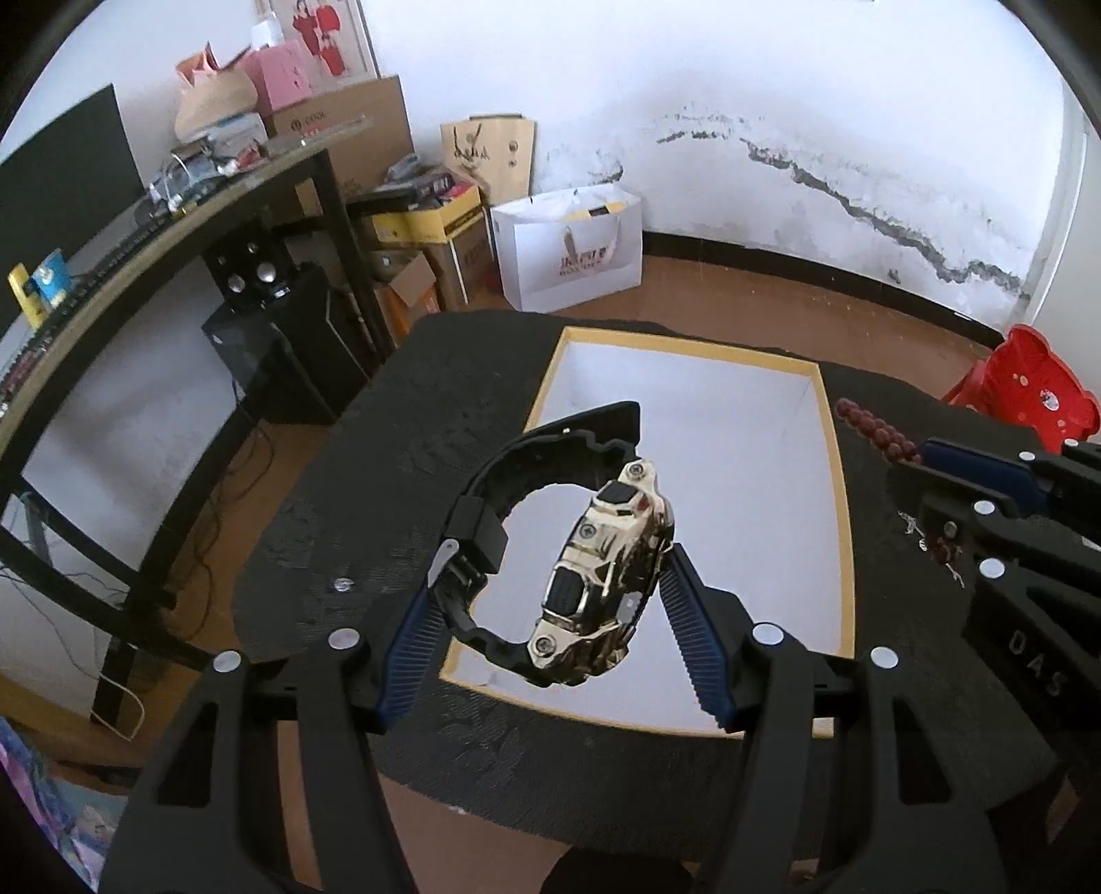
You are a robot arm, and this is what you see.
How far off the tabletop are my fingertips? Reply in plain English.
The tips are 21.7 centimeters up.
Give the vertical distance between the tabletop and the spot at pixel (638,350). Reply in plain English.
It's 9.3 centimeters up.
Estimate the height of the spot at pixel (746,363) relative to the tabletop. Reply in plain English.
Its height is 9.7 centimeters.
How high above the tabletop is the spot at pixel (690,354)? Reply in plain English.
Its height is 9.5 centimeters.
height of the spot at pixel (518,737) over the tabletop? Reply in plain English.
It's 0.0 centimeters up.
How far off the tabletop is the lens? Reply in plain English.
The camera is at 34.1 centimeters.
